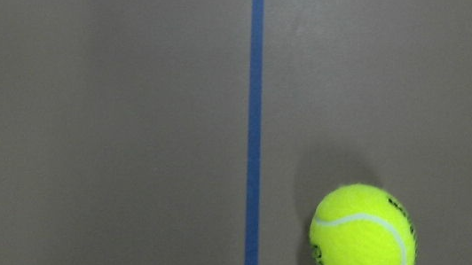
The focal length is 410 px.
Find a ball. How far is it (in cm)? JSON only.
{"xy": [362, 229], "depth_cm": 24.6}
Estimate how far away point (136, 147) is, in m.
0.32
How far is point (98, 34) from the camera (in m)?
0.34
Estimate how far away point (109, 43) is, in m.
0.34
